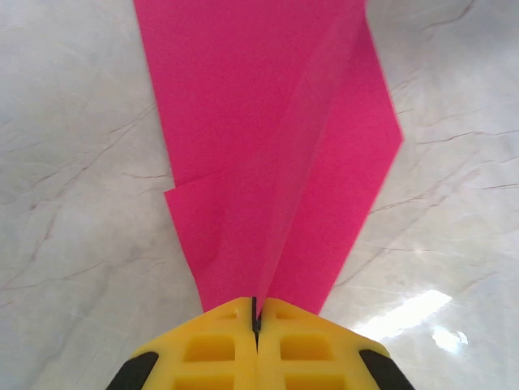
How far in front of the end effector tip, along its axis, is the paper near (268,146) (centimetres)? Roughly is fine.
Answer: Something like 5 cm.
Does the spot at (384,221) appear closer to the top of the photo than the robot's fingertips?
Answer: Yes.
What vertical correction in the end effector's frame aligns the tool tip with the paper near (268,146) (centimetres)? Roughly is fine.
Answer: Move 3 cm up.
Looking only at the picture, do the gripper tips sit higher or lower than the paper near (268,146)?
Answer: In the picture, the gripper tips appear lower than the paper near (268,146).
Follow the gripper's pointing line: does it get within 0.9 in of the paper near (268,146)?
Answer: No.
